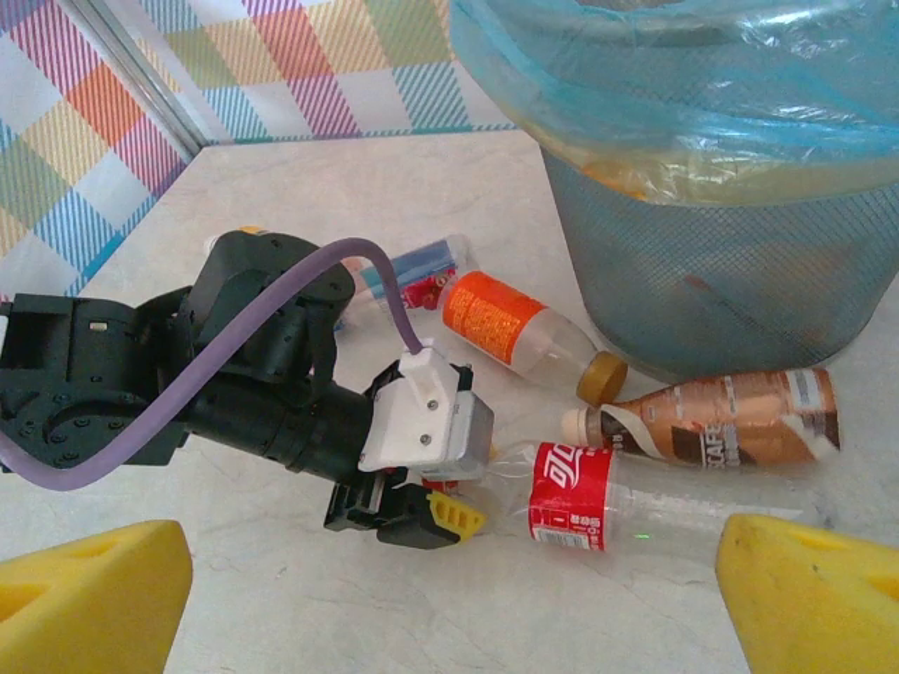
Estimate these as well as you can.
| forward distance from fingertips along the approach axis to the brown bottle at 731,421 | 8.1 inches |
| sideways move to the brown bottle at 731,421 | Right 6.7 inches |
| sideways alignment to the orange-label bottle at 513,326 | Right 2.0 inches |
| measured depth of the orange-label bottle at 513,326 | 16.5 inches |
